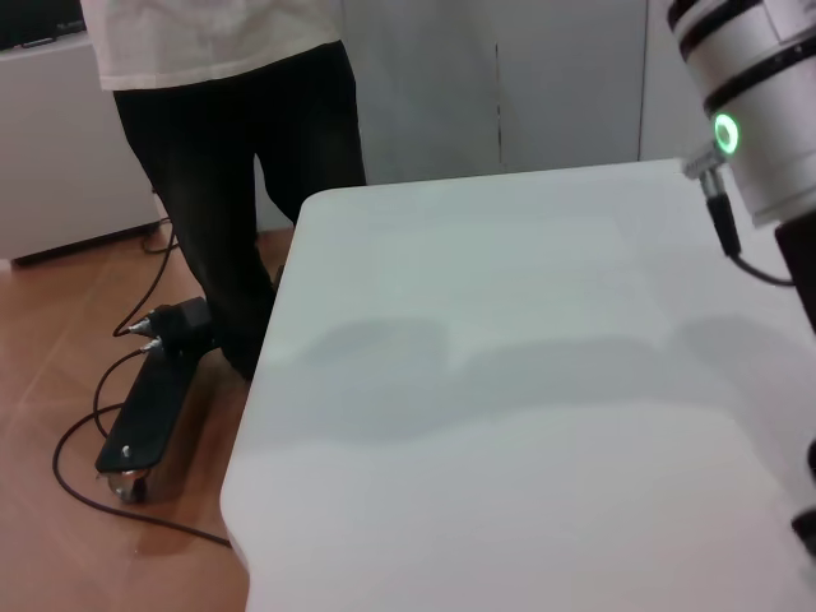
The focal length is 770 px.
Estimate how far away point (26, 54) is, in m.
1.980
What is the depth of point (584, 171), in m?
0.693
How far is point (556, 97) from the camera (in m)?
1.884
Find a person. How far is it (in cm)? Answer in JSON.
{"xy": [236, 140], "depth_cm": 133.5}
